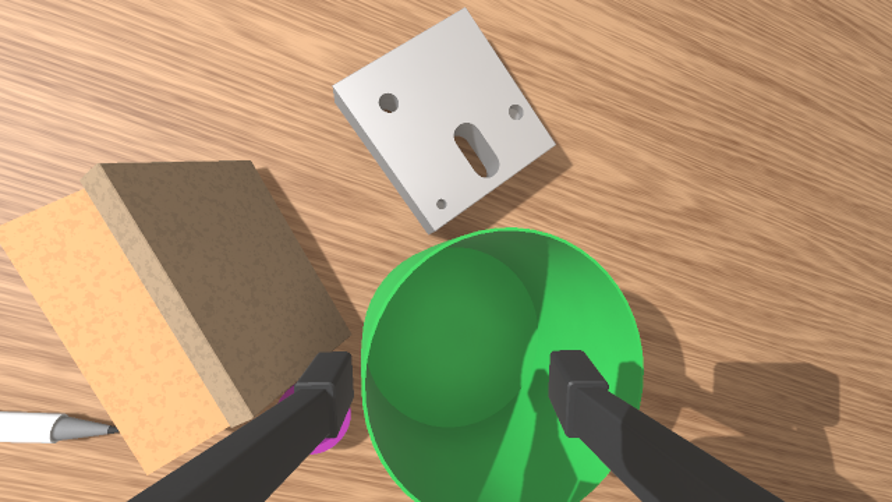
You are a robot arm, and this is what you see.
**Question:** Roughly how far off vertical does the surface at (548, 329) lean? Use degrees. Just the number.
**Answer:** 2

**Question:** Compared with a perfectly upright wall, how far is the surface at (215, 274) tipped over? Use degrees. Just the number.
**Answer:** 33

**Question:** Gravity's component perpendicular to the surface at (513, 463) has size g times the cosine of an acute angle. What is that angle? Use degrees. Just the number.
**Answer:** 89

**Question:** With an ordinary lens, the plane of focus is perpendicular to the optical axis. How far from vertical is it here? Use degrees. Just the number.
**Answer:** 77

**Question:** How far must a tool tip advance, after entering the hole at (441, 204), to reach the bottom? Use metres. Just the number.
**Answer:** 0.008

